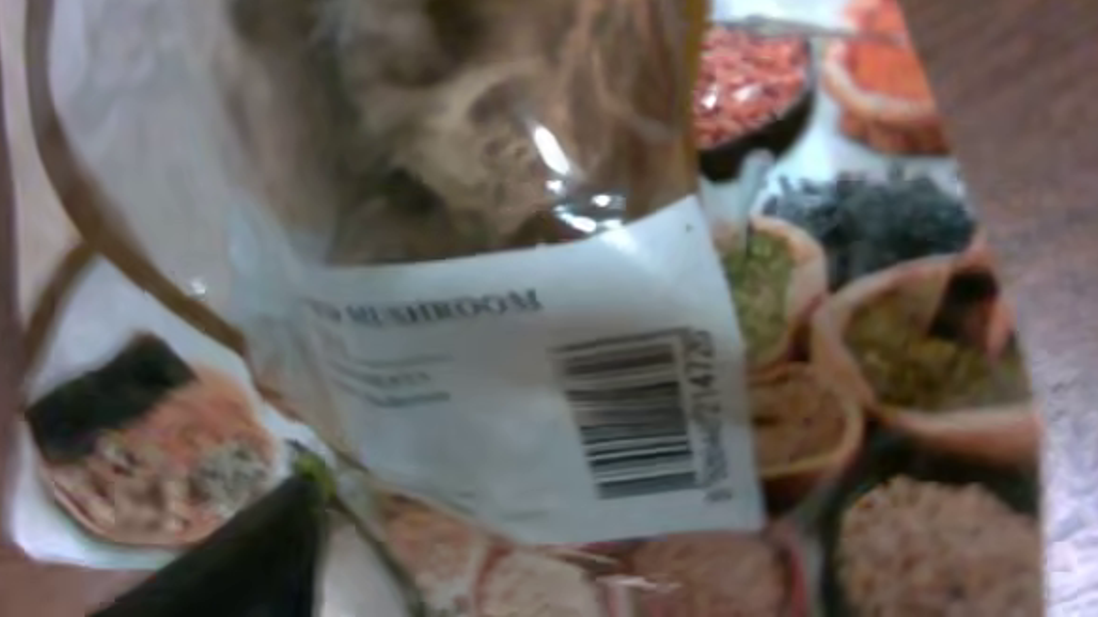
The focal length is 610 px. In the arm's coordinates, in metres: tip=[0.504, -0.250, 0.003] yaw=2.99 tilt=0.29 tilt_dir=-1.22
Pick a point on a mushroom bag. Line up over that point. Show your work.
Mushroom bag: at (499, 373)
Going straight down, the gripper lands at: (529, 500)
Error right in the image ~ 0.001 m
Error up in the image ~ 0.032 m
Image right, in the arm's axes = (cos(yaw), sin(yaw)) = (cos(2.99), sin(2.99)) = (-0.989, 0.151)
Image up, in the arm's axes = (-sin(yaw), cos(yaw)) = (-0.151, -0.989)
Move = error right * image right + error up * image up = 0.001 * (-0.989, 0.151) + 0.032 * (-0.151, -0.989) = (-0.006, -0.031) m
Goal = tip + move = (0.504, -0.250) + (-0.006, -0.031) = (0.498, -0.281) m
Length of the move = sqrt((-0.006)**2 + (-0.031)**2) = 0.032 m
Lined up before the move (within 0.02 m)? 0.032 >= 0.02, so no
